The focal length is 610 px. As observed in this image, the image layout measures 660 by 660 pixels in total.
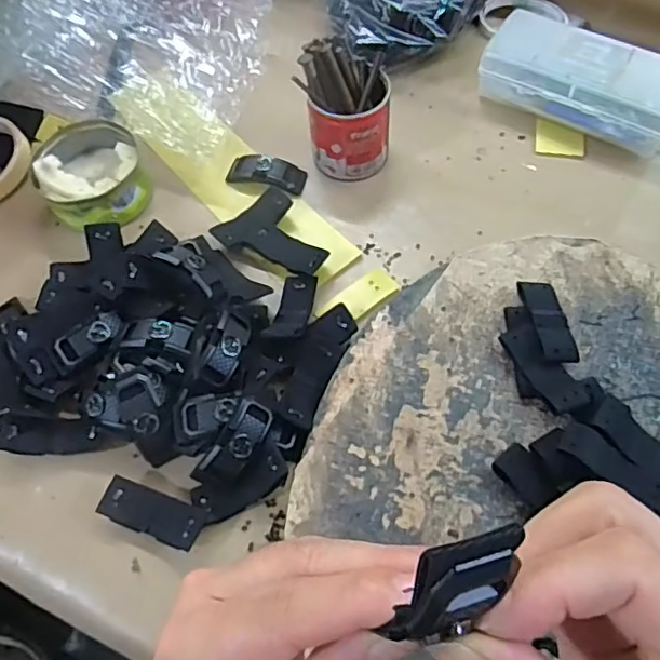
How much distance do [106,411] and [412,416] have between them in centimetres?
19.5

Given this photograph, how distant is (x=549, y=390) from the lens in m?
0.381

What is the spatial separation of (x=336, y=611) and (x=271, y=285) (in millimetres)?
319

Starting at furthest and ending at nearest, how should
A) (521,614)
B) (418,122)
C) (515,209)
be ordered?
(418,122), (515,209), (521,614)

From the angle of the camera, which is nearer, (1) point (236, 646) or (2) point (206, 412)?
(1) point (236, 646)

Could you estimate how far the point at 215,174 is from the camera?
524 mm

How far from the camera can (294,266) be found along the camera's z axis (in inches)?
18.37

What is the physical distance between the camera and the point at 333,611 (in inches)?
6.38

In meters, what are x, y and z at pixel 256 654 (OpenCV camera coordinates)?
(-0.019, 0.086, 0.167)

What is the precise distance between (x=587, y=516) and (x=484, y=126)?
1.451 feet

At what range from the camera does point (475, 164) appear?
0.515 m

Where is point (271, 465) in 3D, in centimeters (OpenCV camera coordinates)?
(-3.5, 8.2, 37.8)

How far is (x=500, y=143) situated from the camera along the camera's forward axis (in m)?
0.527

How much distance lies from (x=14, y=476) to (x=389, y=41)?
458mm

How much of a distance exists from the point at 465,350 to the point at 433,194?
0.152 metres

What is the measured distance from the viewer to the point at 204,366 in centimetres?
39.0

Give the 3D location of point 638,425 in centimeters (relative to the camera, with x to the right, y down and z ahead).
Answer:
(19.4, 6.0, 38.1)

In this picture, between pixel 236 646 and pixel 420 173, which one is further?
pixel 420 173

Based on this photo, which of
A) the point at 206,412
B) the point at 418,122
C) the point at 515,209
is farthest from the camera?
the point at 418,122

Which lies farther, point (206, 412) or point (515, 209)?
point (515, 209)

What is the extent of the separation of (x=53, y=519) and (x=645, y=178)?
0.514m

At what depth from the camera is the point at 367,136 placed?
473mm

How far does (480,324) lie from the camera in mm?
426
